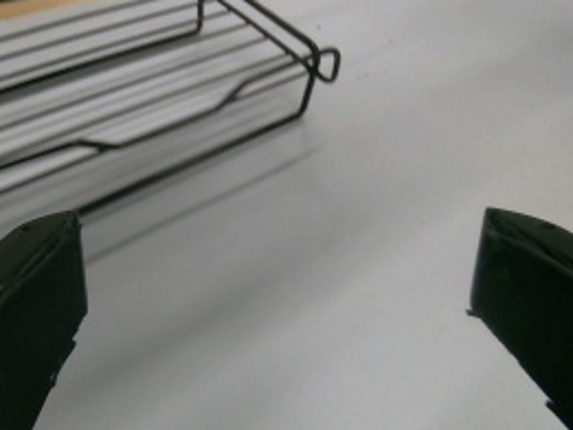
farther from lens, point x=367, y=387 or point x=25, y=406 = point x=367, y=387
point x=479, y=424 depth from viewpoint = 180 mm
point x=236, y=257 vs point x=339, y=196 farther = point x=339, y=196
point x=236, y=257 ↔ point x=367, y=387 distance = 74 mm
estimated depth of point x=431, y=7 = 390 mm
point x=400, y=189 z-depth = 251 mm
